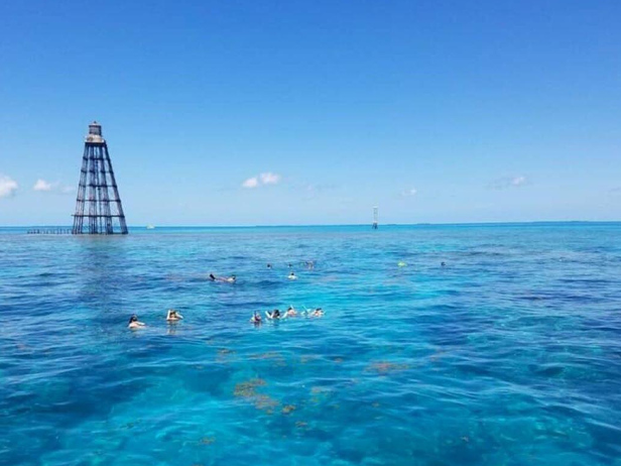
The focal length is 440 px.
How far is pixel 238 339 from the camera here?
20250 millimetres

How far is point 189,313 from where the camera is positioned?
25782 mm

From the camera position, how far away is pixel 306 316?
2531 centimetres

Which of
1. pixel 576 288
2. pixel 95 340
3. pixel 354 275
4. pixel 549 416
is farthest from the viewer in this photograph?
pixel 354 275

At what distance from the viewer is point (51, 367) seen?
1581 centimetres

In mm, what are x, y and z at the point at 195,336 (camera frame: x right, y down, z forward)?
(-5517, 4949, 20625)

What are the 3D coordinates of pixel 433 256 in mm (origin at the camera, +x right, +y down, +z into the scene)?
(18226, 3599, 66211)

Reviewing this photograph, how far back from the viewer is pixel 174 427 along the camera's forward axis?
1168 cm

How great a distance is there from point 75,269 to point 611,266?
5754 centimetres

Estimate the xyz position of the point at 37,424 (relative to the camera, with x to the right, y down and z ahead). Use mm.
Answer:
(-7467, 5240, 11567)

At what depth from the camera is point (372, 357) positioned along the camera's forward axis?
57.8 ft

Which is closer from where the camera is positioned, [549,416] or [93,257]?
[549,416]

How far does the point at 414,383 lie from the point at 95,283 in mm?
30696

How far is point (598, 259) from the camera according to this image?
57.5m

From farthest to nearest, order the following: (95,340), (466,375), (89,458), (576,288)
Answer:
(576,288), (95,340), (466,375), (89,458)

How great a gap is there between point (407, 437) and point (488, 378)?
531cm

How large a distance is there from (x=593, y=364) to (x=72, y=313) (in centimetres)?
2594

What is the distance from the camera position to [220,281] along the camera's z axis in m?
38.5

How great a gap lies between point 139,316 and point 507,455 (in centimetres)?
2020

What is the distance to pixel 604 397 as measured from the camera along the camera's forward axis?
44.9 ft

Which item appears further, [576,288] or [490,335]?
[576,288]

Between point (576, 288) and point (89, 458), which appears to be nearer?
point (89, 458)

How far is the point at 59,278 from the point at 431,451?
3839cm
